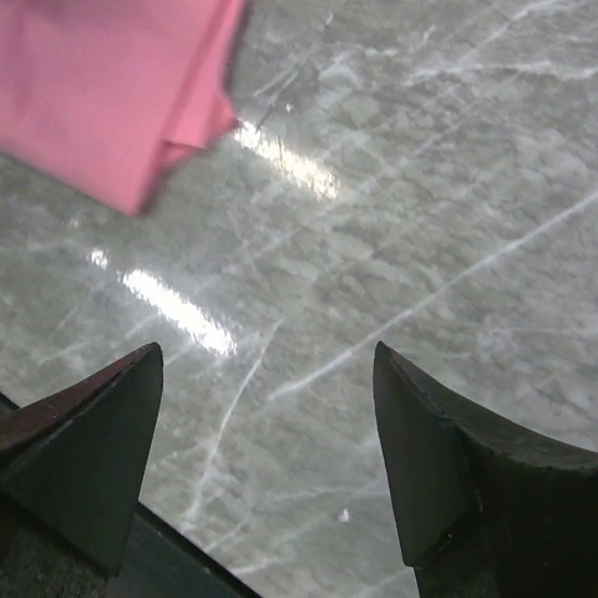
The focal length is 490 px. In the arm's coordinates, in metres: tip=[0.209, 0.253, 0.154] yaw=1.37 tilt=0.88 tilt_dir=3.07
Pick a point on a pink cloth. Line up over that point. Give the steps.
Pink cloth: at (100, 92)
Spot straight below the gripper: (315, 327)
Error right in the picture: about -0.127 m
Error up in the picture: about 0.141 m
Picture right, in the arm's axes = (cos(yaw), sin(yaw)) = (cos(1.37), sin(1.37)) = (0.199, 0.980)
Picture up, in the arm's axes = (-sin(yaw), cos(yaw)) = (-0.980, 0.199)
Move = error right * picture right + error up * picture up = -0.127 * (0.199, 0.980) + 0.141 * (-0.980, 0.199) = (-0.163, -0.096) m
New position = tip + move = (0.209, 0.253) + (-0.163, -0.096) = (0.046, 0.157) m
Distance to move = sqrt((-0.163)^2 + (-0.096)^2) = 0.189 m
Lined up before the move (within 0.02 m)? 0.189 >= 0.02, so no
